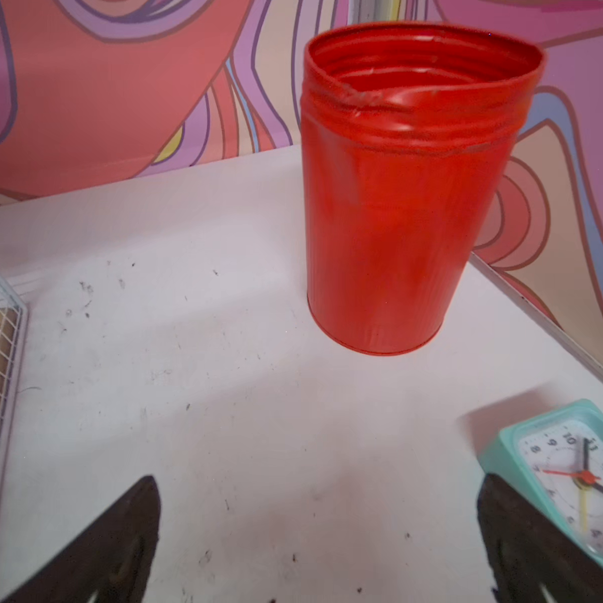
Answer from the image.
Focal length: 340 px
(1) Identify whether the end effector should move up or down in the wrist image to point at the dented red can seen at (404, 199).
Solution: up
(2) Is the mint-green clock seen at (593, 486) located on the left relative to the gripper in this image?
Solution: nope
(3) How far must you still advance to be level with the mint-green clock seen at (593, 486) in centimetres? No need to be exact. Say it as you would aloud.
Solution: four centimetres
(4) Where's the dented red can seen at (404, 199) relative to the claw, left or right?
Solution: right
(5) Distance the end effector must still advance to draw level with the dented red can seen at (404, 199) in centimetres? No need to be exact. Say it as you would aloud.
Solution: nine centimetres
